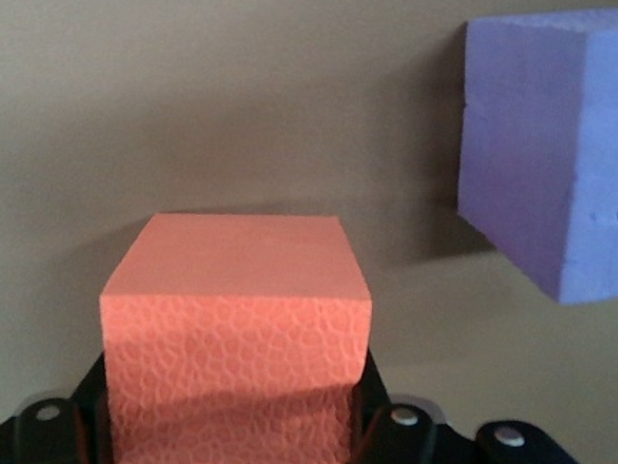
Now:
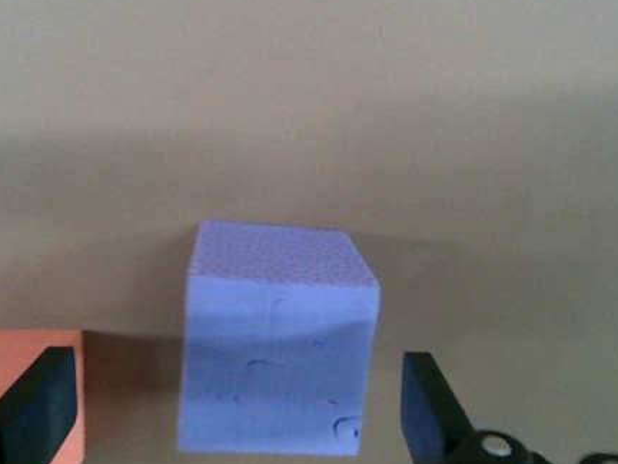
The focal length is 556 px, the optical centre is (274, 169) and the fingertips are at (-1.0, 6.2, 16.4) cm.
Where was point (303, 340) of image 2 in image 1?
out of view
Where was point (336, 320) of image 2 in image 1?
out of view
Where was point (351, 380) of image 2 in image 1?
out of view
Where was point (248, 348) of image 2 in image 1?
out of view
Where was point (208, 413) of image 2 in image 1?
[603, 244]
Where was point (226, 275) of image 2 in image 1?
out of view
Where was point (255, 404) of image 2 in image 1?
out of view
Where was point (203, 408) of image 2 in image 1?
[598, 239]
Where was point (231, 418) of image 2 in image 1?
out of view
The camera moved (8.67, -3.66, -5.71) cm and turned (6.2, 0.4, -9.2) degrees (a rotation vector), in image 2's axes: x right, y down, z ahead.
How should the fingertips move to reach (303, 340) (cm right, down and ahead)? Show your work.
Match in image 1: out of view, so can't triangulate
Estimated depth ≈ 17.0 cm
Right of the camera = (x - centre x) · depth / focal length = (303 - 274) · 17.0 / 556 = 0.9 cm
Down from the camera = (y - centre y) · depth / focal length = (340 - 169) · 17.0 / 556 = 5.2 cm
From the fingertips = (right, down, depth) - fingertips = (0.9, 5.2, 17.0) - (-1.0, 6.2, 16.4) = (1.9, -1.0, 0.6) cm
Would closing now pinch that exact spot? maybe
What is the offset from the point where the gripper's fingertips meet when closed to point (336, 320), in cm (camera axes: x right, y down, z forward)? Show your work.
Match in image 1: out of view, so can't triangulate
Estimated depth ≈ 16.9 cm
Right of the camera = (x - centre x) · depth / focal length = (336 - 274) · 16.9 / 556 = 1.9 cm
Down from the camera = (y - centre y) · depth / focal length = (320 - 169) · 16.9 / 556 = 4.6 cm
From the fingertips = (right, down, depth) - fingertips = (1.9, 4.6, 16.9) - (-1.0, 6.2, 16.4) = (2.9, -1.6, 0.5) cm
Would closing now pinch that exact spot? maybe
